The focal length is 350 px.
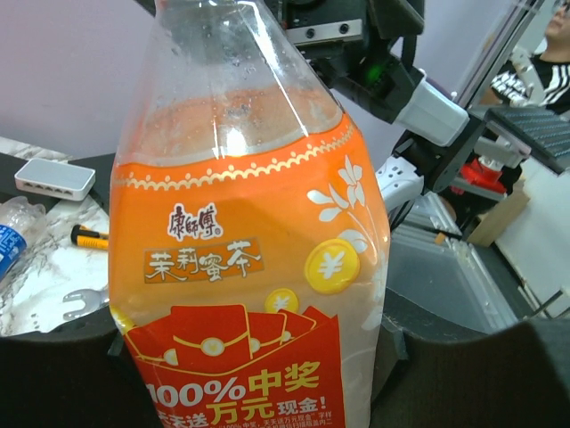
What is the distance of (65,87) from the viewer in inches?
26.35

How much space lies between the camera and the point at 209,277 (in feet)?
0.224

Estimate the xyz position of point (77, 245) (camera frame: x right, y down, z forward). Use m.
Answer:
(-0.335, 0.043, 0.552)

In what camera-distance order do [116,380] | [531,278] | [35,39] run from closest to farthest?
[116,380]
[35,39]
[531,278]

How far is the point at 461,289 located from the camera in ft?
2.646

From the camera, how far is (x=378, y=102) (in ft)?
1.031

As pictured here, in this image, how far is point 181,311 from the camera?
69 mm

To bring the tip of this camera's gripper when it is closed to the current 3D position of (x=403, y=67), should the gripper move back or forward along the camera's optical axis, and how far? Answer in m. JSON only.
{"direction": "forward", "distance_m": 0.164}

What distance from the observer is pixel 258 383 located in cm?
7.4

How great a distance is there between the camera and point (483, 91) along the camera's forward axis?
25.19 inches

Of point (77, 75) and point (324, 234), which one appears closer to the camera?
point (324, 234)

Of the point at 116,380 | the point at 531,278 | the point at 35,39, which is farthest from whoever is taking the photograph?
the point at 531,278

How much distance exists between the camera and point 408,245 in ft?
2.863

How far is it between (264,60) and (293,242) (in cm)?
4.1

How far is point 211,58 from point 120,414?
0.077 m

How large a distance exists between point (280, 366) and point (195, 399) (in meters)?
0.019

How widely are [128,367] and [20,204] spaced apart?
0.571 meters

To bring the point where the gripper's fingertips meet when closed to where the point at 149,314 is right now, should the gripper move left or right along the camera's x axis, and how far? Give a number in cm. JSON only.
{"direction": "left", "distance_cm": 2.1}

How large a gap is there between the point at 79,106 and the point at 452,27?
0.726 m

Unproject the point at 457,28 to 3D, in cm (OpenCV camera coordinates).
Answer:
(30.5, -34.2, 62.1)

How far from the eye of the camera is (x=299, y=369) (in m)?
0.075

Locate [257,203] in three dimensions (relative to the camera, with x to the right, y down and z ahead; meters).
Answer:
(-0.006, -0.003, 0.068)

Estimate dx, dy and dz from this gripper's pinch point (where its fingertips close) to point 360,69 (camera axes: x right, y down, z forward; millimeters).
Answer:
(69, -146, 149)

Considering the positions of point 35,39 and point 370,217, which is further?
point 35,39

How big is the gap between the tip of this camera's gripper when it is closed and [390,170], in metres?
0.414

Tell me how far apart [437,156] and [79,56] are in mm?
647

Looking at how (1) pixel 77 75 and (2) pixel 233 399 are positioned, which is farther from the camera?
(1) pixel 77 75
